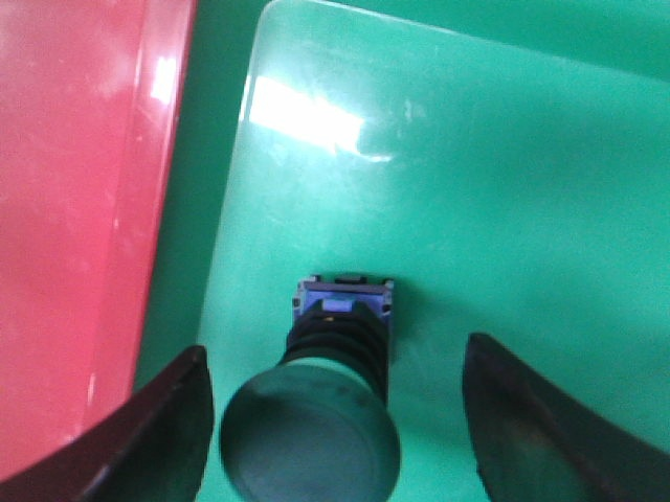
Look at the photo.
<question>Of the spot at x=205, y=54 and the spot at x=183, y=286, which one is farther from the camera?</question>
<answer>the spot at x=183, y=286</answer>
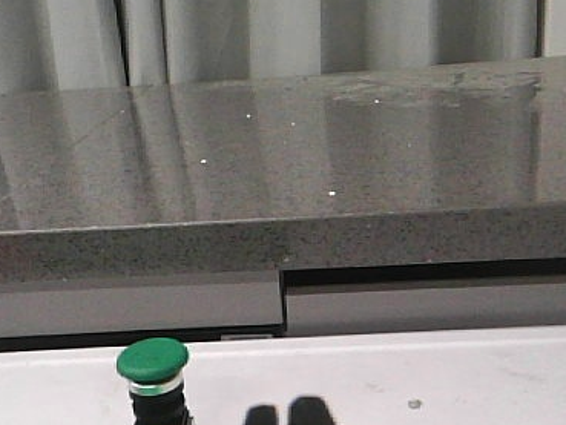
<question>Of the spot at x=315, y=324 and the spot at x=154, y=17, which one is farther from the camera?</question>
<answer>the spot at x=154, y=17</answer>
